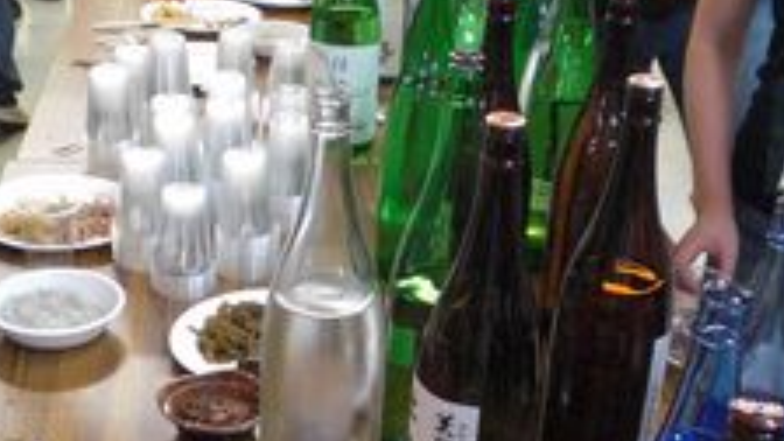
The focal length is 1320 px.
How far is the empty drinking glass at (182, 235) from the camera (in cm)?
154.0
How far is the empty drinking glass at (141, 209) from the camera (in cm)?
160.1
